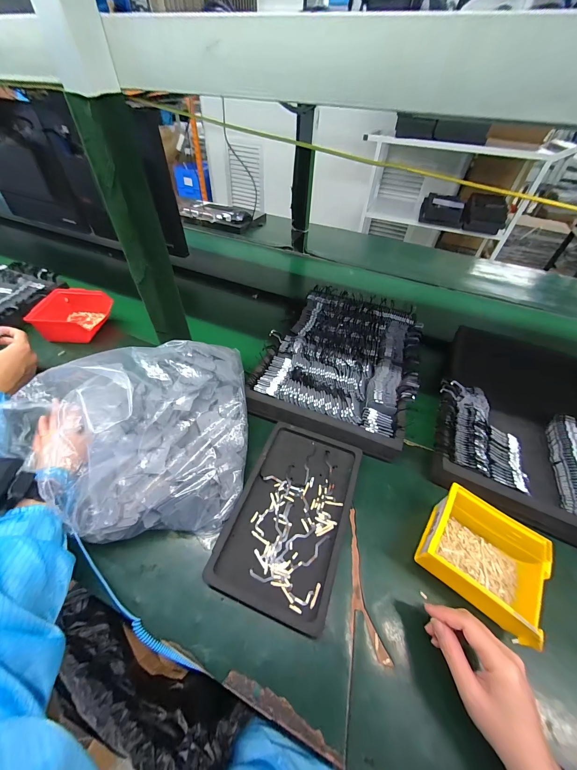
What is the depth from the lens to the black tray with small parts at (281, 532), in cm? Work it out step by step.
Edge pixels: (333, 440), (257, 612)
Actual size parallel to the image plane ≈ 27.7 cm
Size in the image = sqrt((333 - 257)^2 + (612 - 440)^2) = 188 px
Focal length ≈ 270 px
Depth = focal length * actual size / size in the image = 270 * 27.7 / 188 = 39.8 cm
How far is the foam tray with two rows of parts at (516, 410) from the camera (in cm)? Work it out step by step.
Edge pixels: (460, 327), (576, 546)
Actual size parallel to the image plane ≈ 45.6 cm
Size in the image = sqrt((576 - 460)^2 + (546 - 327)^2) = 248 px
Depth = focal length * actual size / size in the image = 270 * 45.6 / 248 = 49.6 cm
